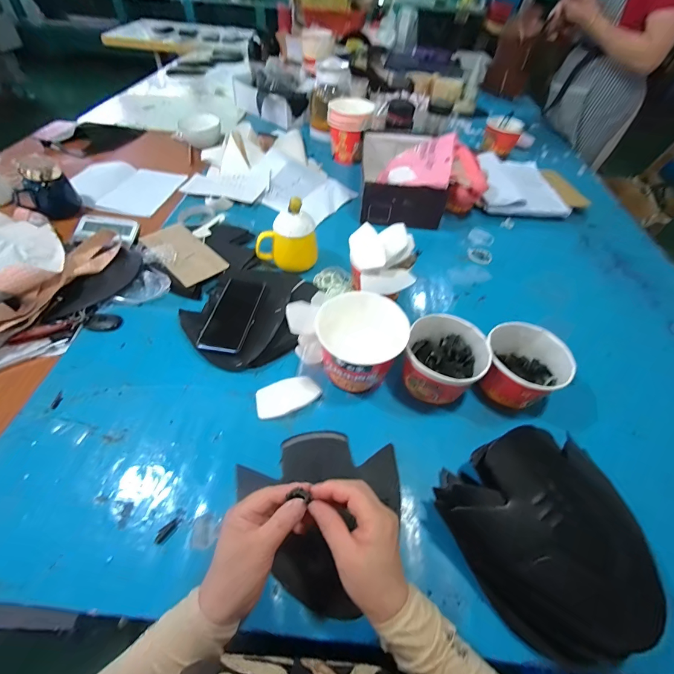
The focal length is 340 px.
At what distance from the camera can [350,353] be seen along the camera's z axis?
0.47 m

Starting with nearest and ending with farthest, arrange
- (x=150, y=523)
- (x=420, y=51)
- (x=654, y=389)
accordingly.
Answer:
(x=150, y=523) → (x=654, y=389) → (x=420, y=51)

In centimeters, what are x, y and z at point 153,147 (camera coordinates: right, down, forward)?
(-57.4, -59.5, 105.7)

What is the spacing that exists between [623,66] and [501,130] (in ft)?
1.34

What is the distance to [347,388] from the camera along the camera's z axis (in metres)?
0.51

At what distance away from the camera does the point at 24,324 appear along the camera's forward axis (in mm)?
568

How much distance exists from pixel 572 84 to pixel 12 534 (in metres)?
1.76

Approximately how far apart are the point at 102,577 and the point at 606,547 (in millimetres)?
538

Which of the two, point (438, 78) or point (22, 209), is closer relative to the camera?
point (22, 209)

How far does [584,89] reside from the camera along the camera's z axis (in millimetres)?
1118

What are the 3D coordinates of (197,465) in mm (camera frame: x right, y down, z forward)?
(-186, 172, 449)

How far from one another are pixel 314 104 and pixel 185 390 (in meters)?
1.00

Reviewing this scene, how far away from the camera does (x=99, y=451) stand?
1.483 ft

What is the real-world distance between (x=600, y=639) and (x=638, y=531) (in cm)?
11.8

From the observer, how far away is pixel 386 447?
0.47 m

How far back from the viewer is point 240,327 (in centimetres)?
56.8

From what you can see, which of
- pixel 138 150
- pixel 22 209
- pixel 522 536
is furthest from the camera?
pixel 138 150

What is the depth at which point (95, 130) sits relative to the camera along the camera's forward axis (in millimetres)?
1041

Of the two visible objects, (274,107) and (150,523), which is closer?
(150,523)

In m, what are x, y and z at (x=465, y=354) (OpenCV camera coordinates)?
(0.196, 0.026, 0.513)

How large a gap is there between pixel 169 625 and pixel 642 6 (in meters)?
1.69

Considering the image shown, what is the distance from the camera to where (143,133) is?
41.57 inches

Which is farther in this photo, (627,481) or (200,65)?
(200,65)
